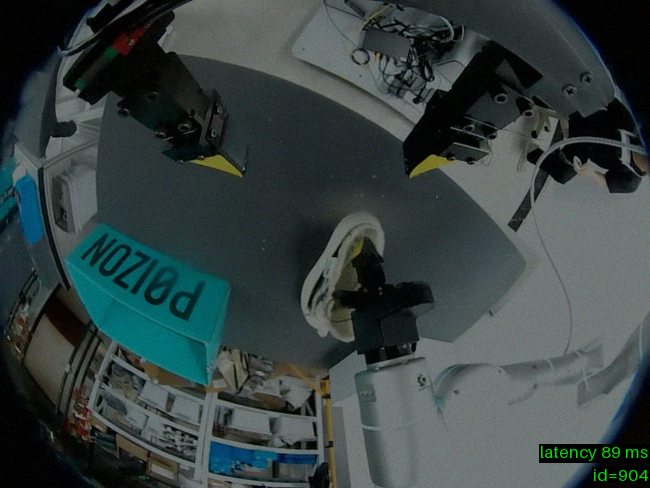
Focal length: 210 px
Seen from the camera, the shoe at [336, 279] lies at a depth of 13.1 inches.
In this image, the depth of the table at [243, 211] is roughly 13.2 inches.
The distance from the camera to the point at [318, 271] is 14.4 inches.
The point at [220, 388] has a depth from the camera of 58.9 inches.
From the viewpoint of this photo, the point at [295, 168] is 11.9 inches away.
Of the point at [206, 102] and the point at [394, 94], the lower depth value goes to the point at [206, 102].
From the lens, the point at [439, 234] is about 14.8 inches away.
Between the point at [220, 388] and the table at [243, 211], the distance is 77.7 inches.
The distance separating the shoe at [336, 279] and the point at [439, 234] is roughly 8.8 inches.
